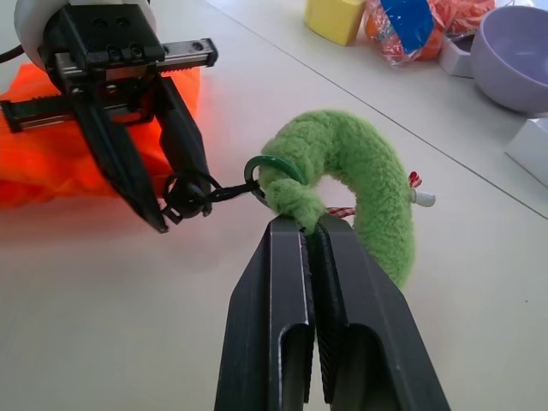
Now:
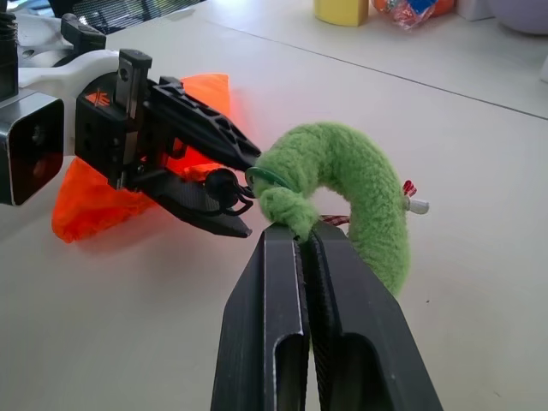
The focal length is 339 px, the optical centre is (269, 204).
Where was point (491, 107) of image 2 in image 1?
[462, 168]
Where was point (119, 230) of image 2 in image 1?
[27, 216]
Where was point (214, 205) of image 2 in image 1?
moved
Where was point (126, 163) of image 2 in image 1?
moved
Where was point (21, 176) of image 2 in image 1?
moved
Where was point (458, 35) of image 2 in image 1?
[438, 86]
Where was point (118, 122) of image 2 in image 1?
moved
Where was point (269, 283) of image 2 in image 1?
on the gripper
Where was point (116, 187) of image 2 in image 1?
moved
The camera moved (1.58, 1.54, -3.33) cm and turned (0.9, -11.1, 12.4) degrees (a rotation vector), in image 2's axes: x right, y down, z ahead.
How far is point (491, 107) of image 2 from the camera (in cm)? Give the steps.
Same point in image 1: (462, 168)
Lens distortion: small
With the camera's turn undone = (462, 168) rotated by (-0.9, 11.1, -12.4) degrees = (546, 115)
Shift in x = 546 - 491 = 55 px
Pixels from centre = 546 - 269 = 277 px
Depth = (focal length × move right - pixels from centre × move ahead) / shift = (339 × 1.58 - 277 × (-3.33)) / 55 = (535.62 - (-922.41)) / 55 = 1458.03 / 55 = 26.5 cm
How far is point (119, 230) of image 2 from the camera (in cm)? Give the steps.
Same point in image 1: (27, 216)
Lens distortion: small
With the camera's turn undone = (27, 216) rotated by (-0.9, 11.1, -12.4) degrees = (122, 260)
Shift in y = 260 - 230 = 30 px
Pixels from centre = 260 - 204 = 56 px
Depth = (focal length × move down - pixels from centre × move ahead) / shift = (339 × 1.54 - 56 × (-3.33)) / 30 = (522.06 - (-186.48)) / 30 = 708.54 / 30 = 23.6 cm
